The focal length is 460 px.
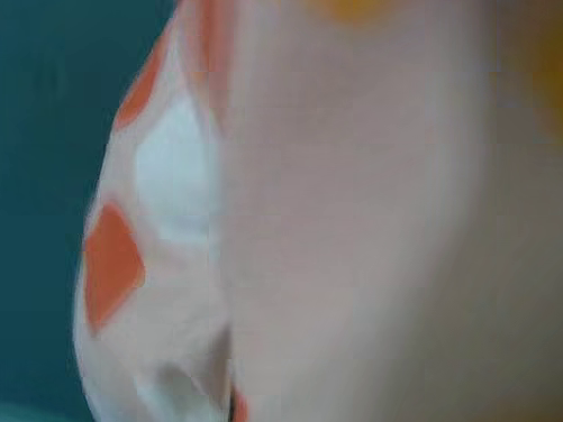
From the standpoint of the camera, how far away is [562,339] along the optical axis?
8.0 centimetres

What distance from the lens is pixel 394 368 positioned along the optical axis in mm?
92

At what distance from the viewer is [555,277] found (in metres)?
0.083

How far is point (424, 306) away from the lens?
0.299 ft

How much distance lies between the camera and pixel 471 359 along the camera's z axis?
0.087 meters

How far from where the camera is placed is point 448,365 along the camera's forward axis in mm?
88

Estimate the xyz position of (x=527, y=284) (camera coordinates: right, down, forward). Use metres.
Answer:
(0.046, 0.014, 0.085)

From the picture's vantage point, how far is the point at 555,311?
0.081m

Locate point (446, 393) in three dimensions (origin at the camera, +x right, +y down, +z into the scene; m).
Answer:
(0.031, 0.034, 0.087)

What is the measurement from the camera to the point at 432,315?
91 millimetres

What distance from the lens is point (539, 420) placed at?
0.075 meters
